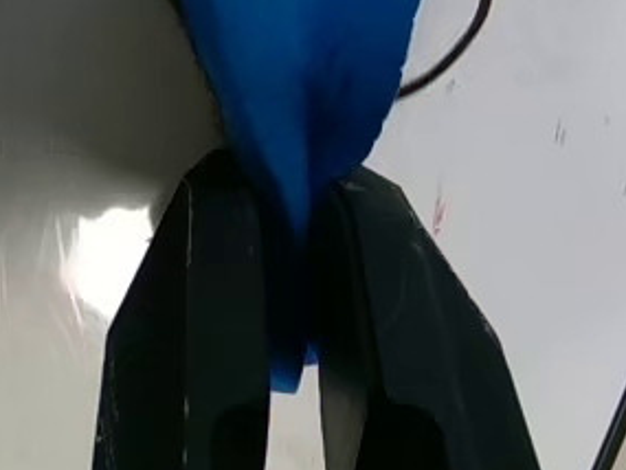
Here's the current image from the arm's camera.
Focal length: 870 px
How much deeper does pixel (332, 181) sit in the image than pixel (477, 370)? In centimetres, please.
~2.7 cm
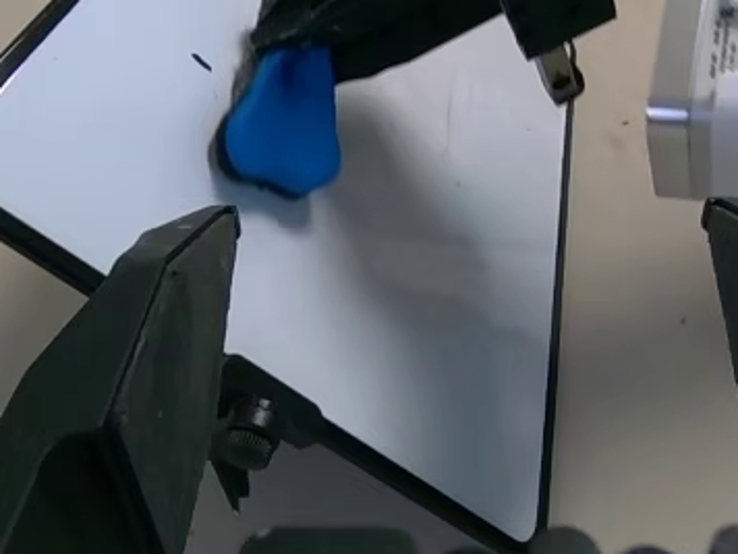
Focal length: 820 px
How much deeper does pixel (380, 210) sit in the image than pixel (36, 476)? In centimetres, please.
~19.0 cm
